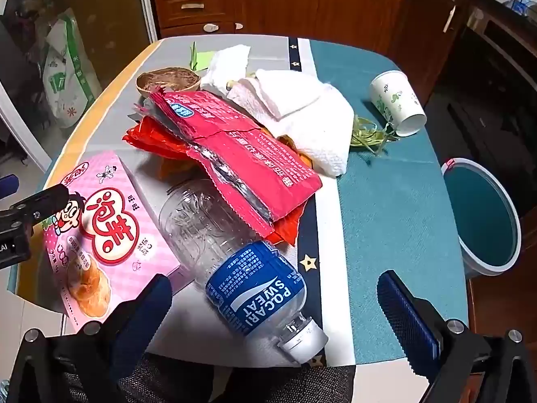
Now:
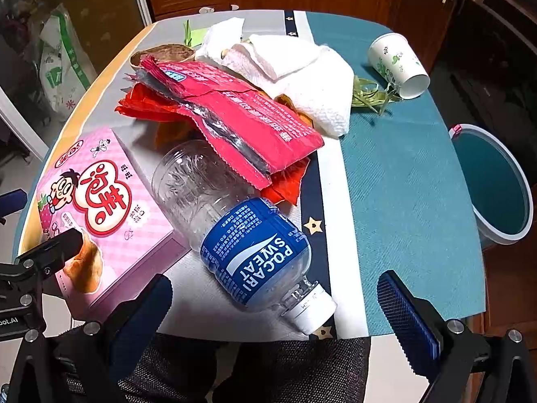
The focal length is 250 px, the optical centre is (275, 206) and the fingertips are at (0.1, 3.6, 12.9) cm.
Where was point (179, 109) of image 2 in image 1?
[188, 151]
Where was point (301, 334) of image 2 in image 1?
[294, 363]
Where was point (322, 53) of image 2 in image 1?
[325, 92]
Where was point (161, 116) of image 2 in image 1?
[169, 153]
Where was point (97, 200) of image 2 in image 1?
[104, 228]
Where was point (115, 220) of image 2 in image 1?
[123, 251]
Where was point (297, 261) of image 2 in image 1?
[294, 300]
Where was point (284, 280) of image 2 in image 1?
[281, 316]
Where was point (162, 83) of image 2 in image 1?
[171, 120]
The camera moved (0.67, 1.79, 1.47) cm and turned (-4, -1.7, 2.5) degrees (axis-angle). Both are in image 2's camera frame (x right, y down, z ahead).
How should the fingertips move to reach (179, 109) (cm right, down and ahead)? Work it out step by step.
Same point in image 1: (188, 151)
Lens distortion: too large to triangulate
Depth by eye ≈ 15.9 cm
Right of the camera ≈ -6.8 cm
Down from the camera ≈ -6.9 cm
From the fingertips = (right, down, depth) - fingertips = (-6.8, -6.9, 15.9) - (0.1, 3.6, 12.9) = (-6.9, -10.5, 3.0) cm
Between the fingers? no
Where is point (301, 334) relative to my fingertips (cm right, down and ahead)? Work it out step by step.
Same point in image 1: (294, 363)
Lens distortion: too large to triangulate
Depth by eye ≈ 16.6 cm
Right of the camera ≈ 1.9 cm
Down from the camera ≈ 9.5 cm
From the fingertips = (right, down, depth) - fingertips = (1.9, 9.5, 16.6) - (0.1, 3.6, 12.9) = (1.8, 5.9, 3.7) cm
Between the fingers? no
